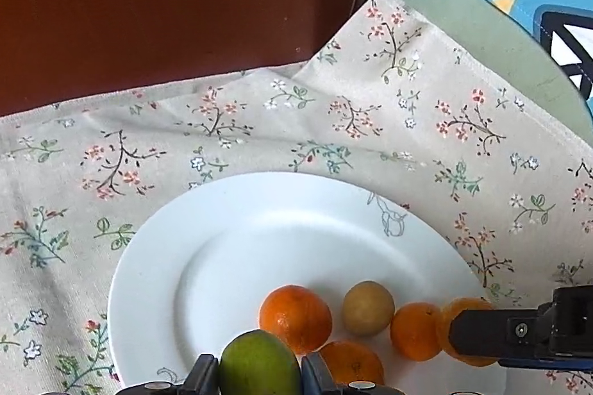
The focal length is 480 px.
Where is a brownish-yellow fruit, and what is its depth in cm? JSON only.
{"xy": [367, 309], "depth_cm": 22.7}
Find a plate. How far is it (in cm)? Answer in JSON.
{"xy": [197, 271], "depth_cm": 24.6}
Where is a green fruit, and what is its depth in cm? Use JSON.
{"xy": [261, 378], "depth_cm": 14.7}
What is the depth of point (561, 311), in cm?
11.9
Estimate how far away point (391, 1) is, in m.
0.331
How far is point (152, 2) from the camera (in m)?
0.293
